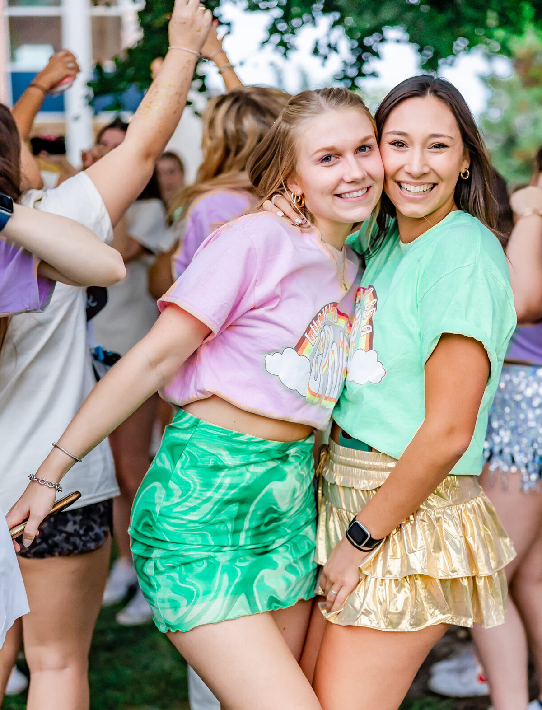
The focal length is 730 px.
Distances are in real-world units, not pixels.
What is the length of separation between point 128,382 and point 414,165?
0.79 m

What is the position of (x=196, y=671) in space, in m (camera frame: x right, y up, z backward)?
(-0.16, -0.69, -1.59)

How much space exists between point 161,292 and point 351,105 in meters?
1.95

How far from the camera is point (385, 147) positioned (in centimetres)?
170

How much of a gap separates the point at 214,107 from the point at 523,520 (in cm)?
176

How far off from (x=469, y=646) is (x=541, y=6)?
253 centimetres

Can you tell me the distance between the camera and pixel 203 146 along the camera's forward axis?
2.70 m

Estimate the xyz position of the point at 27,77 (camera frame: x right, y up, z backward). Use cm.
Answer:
(-255, 290, -767)

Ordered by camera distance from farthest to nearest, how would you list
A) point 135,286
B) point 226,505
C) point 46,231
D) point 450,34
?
point 135,286
point 450,34
point 226,505
point 46,231

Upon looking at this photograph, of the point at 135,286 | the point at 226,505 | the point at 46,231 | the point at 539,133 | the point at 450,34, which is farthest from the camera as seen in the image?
the point at 539,133

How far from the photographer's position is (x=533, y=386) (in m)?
2.42

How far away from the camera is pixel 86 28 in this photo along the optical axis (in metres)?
7.67

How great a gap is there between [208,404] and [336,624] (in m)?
0.57

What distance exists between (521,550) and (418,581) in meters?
0.99

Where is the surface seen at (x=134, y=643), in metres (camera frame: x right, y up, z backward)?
(-0.59, -1.25, -3.18)

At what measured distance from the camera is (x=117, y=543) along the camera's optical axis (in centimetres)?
374

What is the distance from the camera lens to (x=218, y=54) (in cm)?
265

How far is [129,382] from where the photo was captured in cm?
151

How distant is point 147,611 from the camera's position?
3381 millimetres

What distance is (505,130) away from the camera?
15344 millimetres

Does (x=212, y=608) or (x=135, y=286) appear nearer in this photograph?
(x=212, y=608)

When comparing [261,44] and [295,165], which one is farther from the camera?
[261,44]

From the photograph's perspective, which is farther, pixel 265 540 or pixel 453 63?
pixel 453 63
